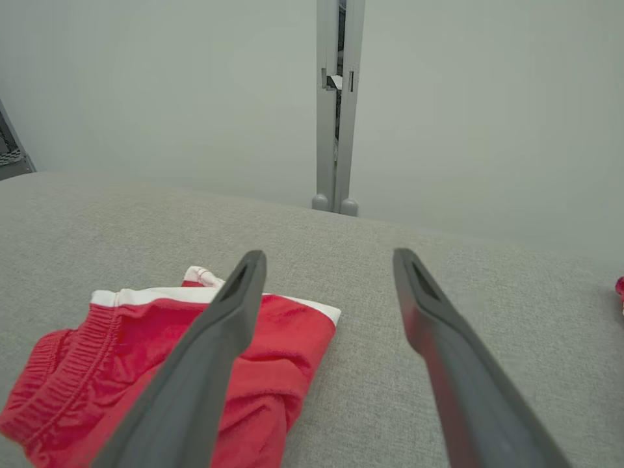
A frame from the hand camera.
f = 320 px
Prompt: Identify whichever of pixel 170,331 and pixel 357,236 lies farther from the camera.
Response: pixel 357,236

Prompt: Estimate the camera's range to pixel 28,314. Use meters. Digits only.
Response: 0.274

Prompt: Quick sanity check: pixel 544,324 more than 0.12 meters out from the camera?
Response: Yes.

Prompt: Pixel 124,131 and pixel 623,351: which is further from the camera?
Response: pixel 124,131

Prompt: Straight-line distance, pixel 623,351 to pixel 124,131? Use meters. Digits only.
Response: 1.009

